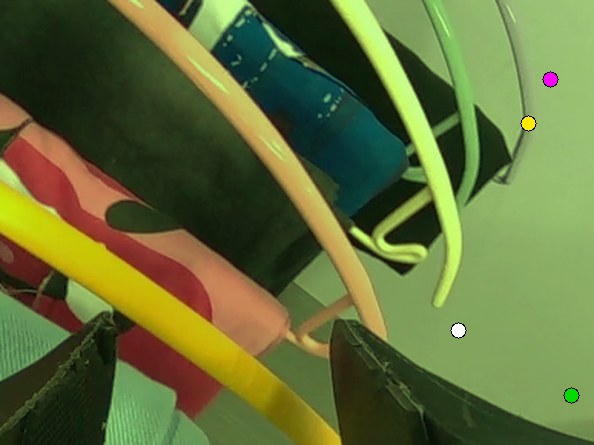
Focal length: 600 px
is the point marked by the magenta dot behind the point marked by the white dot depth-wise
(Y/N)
N

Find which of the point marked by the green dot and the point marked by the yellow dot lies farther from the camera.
point marked by the green dot

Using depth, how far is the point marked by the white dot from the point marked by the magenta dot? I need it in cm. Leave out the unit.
30.5

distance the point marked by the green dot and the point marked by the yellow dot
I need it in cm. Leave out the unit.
40.1

